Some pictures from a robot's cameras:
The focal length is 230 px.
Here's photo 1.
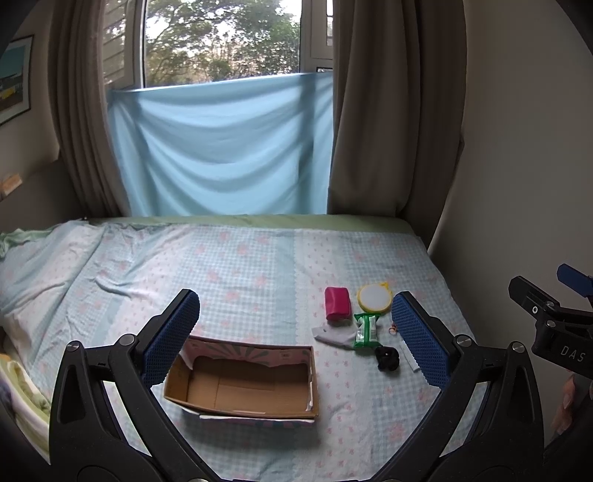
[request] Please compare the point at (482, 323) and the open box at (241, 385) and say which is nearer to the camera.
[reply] Of the point at (482, 323) and the open box at (241, 385), nearest the camera position is the open box at (241, 385).
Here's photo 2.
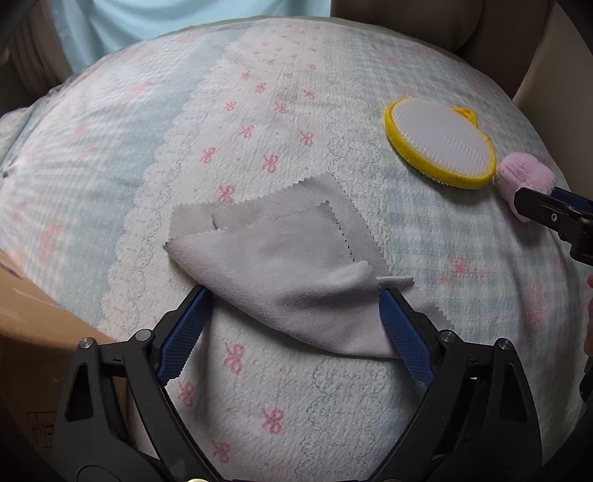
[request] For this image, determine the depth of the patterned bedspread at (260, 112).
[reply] The z-distance from the camera to the patterned bedspread at (260, 112) is 7.0 inches.
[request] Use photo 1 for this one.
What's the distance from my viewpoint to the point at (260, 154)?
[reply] The camera depth at the point at (260, 154) is 43.3 inches.
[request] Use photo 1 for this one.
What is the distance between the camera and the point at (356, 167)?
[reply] The camera sees the point at (356, 167) at a depth of 36.2 inches.
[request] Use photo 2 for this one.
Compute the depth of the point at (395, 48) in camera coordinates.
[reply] The z-distance from the camera to the point at (395, 48) is 10.5 inches.
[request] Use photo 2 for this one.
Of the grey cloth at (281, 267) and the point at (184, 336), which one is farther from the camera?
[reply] When the point at (184, 336) and the grey cloth at (281, 267) are compared by camera distance, the farther is the grey cloth at (281, 267).
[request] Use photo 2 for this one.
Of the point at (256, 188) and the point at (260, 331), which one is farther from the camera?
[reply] Between the point at (260, 331) and the point at (256, 188), the one lying at greater depth is the point at (256, 188).
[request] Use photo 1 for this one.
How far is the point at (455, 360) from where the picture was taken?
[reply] The distance between the lens and the point at (455, 360) is 2.3 inches.
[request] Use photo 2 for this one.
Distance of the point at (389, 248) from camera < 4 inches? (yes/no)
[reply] No
